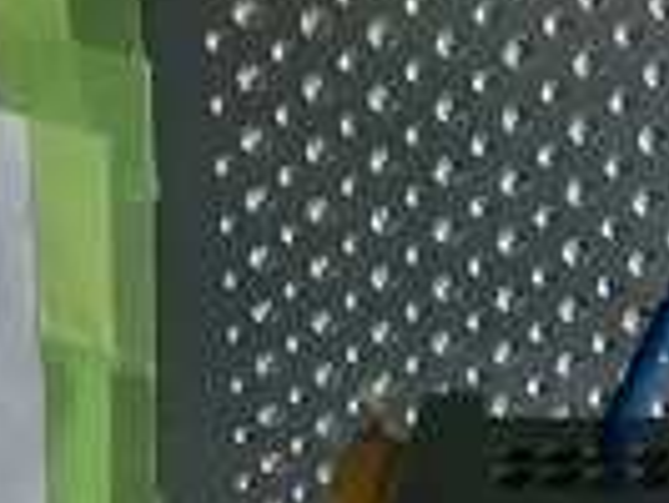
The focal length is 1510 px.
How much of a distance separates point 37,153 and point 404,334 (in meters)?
0.126

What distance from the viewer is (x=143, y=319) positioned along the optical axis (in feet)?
1.689

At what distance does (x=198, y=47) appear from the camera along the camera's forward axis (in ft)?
1.506

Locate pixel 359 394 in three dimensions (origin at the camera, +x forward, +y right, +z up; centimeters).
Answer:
(49.9, 0.8, -4.7)

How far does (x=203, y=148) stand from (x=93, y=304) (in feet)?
0.249

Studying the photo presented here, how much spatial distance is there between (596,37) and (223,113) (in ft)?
0.387

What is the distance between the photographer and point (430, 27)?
1.407 feet

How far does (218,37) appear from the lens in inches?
17.96

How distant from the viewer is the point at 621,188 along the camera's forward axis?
430 millimetres

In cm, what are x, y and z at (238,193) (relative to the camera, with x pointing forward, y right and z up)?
(47.8, -2.8, 1.8)

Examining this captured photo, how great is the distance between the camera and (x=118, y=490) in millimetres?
555

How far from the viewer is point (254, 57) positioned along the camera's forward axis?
45.4 centimetres

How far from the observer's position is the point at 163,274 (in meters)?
0.503

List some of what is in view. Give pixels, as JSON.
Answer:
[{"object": "connector", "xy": [651, 480]}]
